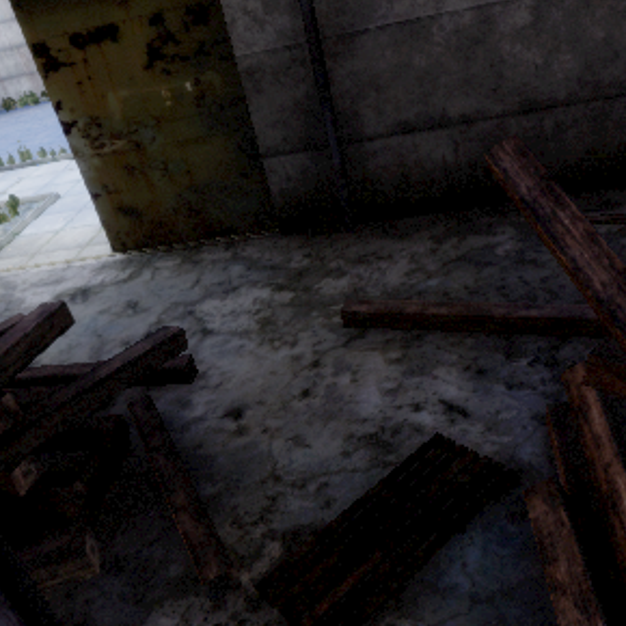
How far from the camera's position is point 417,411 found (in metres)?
6.20

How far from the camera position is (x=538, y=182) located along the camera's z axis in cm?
450

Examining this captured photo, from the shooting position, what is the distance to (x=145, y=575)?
17.0 ft

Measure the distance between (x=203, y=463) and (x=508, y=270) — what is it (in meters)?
4.16

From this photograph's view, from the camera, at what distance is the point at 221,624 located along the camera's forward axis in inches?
183

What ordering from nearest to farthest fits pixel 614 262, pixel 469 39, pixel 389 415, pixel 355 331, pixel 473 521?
pixel 614 262, pixel 473 521, pixel 389 415, pixel 355 331, pixel 469 39

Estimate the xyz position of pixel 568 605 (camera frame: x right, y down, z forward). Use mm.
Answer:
(1416, 1630, 3697)

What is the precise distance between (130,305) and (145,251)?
1.83 meters

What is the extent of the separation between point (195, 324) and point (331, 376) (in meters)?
2.35

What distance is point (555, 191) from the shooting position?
173 inches

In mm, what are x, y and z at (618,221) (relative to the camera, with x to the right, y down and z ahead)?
(3642, -1057, 8352)

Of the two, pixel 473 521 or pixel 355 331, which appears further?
pixel 355 331

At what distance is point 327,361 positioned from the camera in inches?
284

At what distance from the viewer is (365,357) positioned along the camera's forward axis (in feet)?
23.4

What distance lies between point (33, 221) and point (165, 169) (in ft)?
16.8

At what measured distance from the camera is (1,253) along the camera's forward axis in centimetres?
1285

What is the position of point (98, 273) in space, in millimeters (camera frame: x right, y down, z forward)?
(-3309, -568, 10729)

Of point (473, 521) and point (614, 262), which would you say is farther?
point (473, 521)

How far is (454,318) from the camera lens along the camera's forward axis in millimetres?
7089

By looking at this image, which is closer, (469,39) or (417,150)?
(469,39)

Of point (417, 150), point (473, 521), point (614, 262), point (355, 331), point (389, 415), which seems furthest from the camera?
point (417, 150)

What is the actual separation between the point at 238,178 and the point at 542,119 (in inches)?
167

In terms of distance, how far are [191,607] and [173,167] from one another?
23.1 ft
